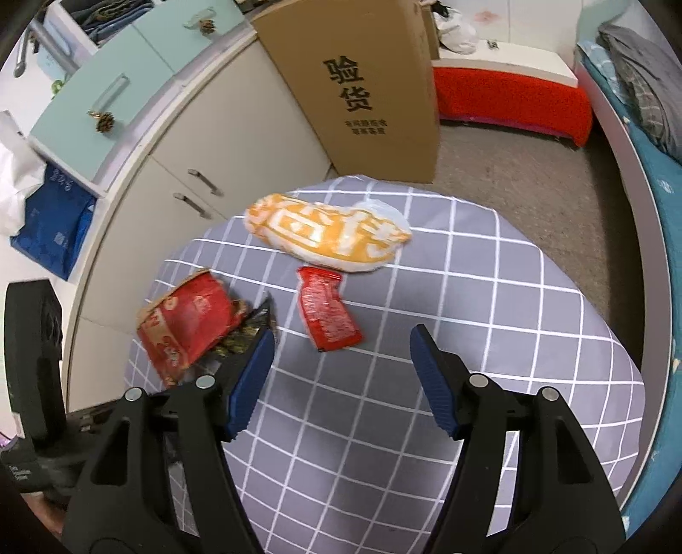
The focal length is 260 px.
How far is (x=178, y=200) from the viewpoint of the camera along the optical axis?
529 mm

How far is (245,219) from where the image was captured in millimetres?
205

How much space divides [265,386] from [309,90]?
0.884 meters

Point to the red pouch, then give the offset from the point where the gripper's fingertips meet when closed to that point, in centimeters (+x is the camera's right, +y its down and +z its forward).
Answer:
(328,313), offset (-1.1, 0.0, 5.7)

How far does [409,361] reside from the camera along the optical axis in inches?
6.60

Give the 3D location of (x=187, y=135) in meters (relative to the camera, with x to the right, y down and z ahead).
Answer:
(-0.375, -0.307, 0.500)

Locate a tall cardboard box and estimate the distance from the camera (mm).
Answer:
[362,85], 683 mm

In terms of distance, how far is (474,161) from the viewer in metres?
1.000

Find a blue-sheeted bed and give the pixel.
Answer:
[657, 179]

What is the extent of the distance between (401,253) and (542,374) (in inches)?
5.62

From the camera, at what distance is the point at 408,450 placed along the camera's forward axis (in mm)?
142

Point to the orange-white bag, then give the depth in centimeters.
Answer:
(328, 232), 18.5 centimeters

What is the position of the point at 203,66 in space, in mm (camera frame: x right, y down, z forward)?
(-422, -595, 543)

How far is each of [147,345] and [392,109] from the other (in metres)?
0.881

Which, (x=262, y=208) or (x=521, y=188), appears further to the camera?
(x=521, y=188)

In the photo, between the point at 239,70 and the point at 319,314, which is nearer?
the point at 319,314

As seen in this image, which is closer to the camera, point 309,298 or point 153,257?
point 309,298

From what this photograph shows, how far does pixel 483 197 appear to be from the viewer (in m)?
0.927

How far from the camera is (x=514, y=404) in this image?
6.2cm

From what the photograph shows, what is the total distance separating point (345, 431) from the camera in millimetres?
161

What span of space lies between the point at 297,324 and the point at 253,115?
0.723m
